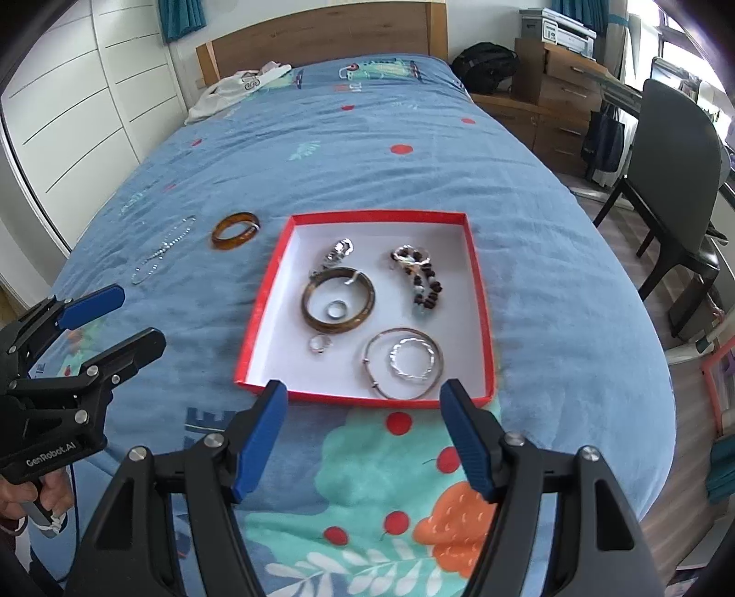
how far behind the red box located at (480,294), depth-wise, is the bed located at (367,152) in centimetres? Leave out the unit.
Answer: 24.4
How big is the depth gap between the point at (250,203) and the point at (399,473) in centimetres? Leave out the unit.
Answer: 22.0
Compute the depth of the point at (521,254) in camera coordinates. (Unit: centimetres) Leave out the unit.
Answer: 28.4
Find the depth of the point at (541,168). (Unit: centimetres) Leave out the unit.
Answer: 44.2
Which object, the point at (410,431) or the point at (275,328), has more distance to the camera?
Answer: point at (275,328)
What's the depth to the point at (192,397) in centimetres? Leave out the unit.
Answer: 23.6
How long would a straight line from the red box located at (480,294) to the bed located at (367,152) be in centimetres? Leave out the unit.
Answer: 38.8
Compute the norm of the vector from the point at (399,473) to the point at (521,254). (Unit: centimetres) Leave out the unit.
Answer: 26.2
